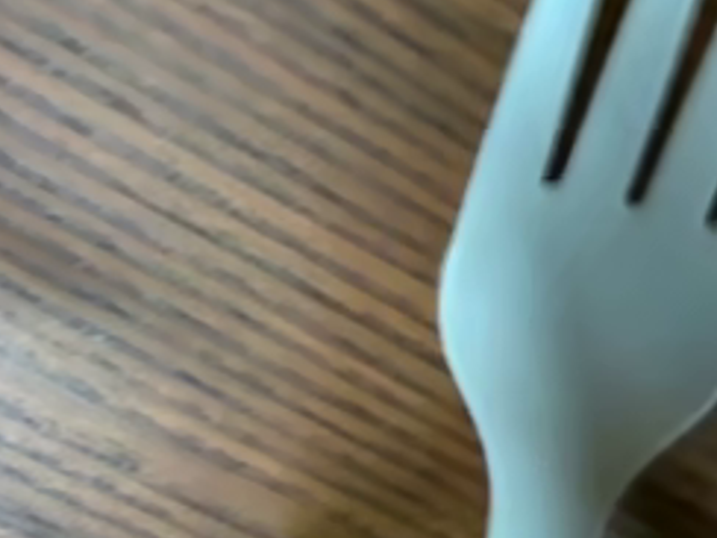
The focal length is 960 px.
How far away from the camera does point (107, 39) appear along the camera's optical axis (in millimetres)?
81

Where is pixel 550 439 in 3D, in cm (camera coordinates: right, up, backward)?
(1.8, -1.6, -8.8)

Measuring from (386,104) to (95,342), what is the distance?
34 mm

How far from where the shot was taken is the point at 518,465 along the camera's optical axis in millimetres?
89

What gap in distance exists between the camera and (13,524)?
0.099 m

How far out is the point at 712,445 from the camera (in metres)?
0.086

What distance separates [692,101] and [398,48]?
0.024 m

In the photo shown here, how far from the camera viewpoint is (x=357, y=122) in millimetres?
80

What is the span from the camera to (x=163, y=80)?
3.21 inches

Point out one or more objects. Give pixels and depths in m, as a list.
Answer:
- fork (603, 313): 0.083 m

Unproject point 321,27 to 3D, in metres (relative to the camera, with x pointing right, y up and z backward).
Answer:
(-0.003, 0.019, -0.078)

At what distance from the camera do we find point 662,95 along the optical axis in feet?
0.246

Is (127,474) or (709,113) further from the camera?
(127,474)

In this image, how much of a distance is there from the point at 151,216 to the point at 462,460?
0.036 meters

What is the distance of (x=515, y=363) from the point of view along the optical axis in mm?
85

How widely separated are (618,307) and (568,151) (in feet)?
0.050
